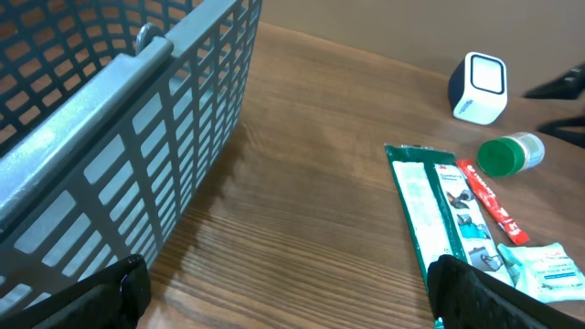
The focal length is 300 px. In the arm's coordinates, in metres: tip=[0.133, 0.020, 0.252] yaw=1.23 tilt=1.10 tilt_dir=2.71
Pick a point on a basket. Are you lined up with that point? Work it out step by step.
Basket: at (137, 137)
Where the gripper would land, going straight down: below the image
Error right in the image ≈ -0.084 m
Error up in the image ≈ 0.086 m
Image right, in the arm's axes = (cos(yaw), sin(yaw)) = (cos(1.23), sin(1.23)) = (0.334, 0.942)
Image up, in the arm's axes = (-sin(yaw), cos(yaw)) = (-0.942, 0.334)
Move = error right × image right + error up × image up = -0.084 × (0.334, 0.942) + 0.086 × (-0.942, 0.334) = (-0.109, -0.050) m
New position = tip + move = (0.133, 0.020) + (-0.109, -0.050) = (0.024, -0.030) m
Length of the move = √((-0.109)² + (-0.050)²) = 0.120 m
Lined up (within 0.02 m)? 0.120 ≥ 0.02, so no
